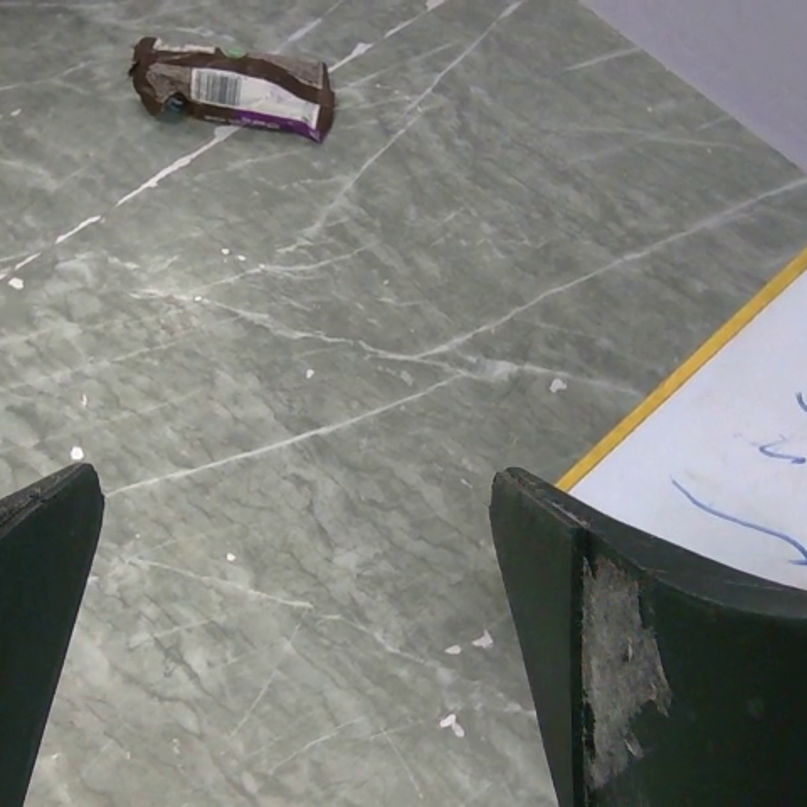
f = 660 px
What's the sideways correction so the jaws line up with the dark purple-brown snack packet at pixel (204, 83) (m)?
Left 0.070 meters.

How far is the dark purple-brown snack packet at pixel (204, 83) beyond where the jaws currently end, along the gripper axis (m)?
About 0.327 meters.

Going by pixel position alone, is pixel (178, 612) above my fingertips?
No.

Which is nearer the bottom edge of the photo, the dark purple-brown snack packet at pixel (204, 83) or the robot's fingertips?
The robot's fingertips.

